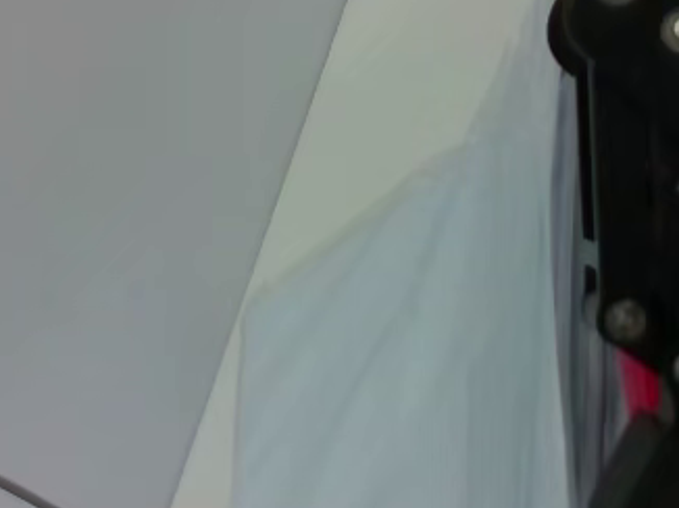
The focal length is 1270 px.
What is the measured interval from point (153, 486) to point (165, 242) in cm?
8.7

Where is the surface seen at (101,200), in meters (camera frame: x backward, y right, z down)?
(-0.439, -0.083, -0.019)

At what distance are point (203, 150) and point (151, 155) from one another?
0.079 ft

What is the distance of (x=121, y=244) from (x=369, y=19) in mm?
145

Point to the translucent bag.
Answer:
(407, 465)

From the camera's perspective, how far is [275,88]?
0.50 m

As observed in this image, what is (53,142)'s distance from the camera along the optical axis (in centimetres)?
42.8

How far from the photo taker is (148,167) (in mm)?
454

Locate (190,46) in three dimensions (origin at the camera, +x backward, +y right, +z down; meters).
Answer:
(-0.472, -0.056, -0.078)

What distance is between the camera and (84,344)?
430mm

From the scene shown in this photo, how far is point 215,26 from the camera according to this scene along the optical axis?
1.580ft

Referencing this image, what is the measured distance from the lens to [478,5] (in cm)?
45.6

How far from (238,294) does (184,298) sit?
0.03 meters

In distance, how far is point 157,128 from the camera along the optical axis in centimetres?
45.8

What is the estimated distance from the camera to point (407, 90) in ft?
1.52
